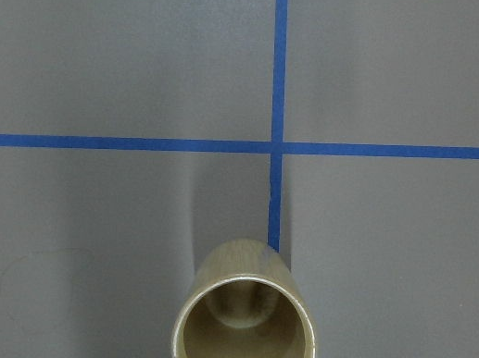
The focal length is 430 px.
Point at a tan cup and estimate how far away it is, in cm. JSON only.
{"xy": [245, 339], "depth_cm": 33.1}
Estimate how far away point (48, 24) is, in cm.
35.5
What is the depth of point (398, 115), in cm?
36.6
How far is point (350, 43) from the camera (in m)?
0.36
